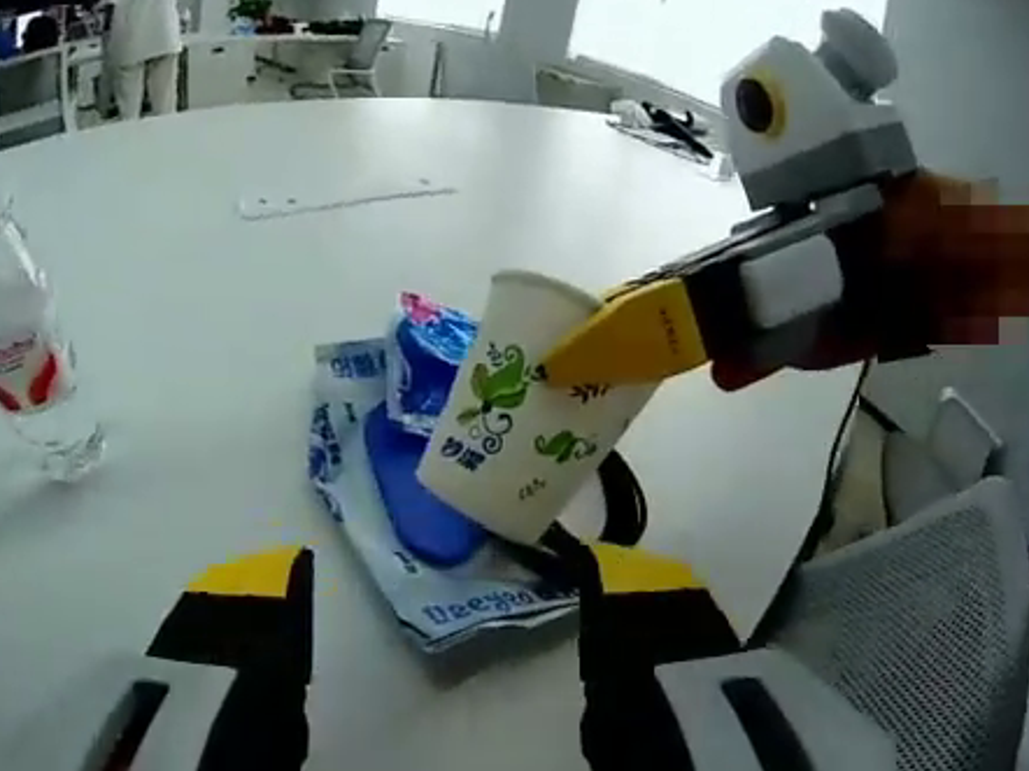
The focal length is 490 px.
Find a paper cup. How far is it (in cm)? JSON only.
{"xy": [515, 446], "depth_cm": 15.5}
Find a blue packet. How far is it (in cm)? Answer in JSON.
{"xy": [434, 338], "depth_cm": 29.4}
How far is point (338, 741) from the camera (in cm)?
15.2
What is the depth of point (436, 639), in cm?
17.7
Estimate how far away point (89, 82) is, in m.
2.113
